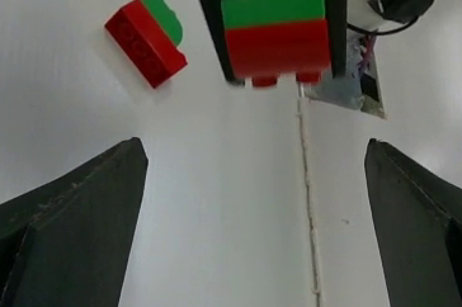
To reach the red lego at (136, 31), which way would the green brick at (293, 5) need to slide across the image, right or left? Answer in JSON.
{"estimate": "left"}
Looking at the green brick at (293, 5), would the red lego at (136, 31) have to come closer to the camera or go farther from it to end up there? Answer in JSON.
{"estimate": "closer"}
